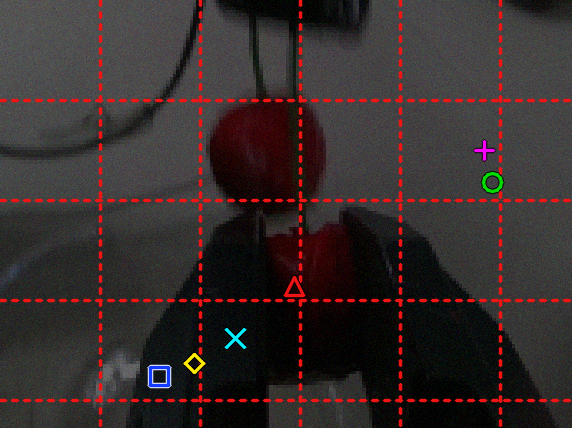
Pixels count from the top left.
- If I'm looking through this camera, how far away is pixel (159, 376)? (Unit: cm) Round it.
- roughly 6 centimetres
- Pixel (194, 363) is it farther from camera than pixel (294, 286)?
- no
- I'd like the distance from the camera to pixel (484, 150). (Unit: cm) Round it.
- roughly 37 centimetres
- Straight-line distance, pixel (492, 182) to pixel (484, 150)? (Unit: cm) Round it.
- roughly 3 centimetres
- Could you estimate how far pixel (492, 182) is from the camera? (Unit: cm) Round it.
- roughly 35 centimetres
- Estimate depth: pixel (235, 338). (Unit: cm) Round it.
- roughly 6 centimetres
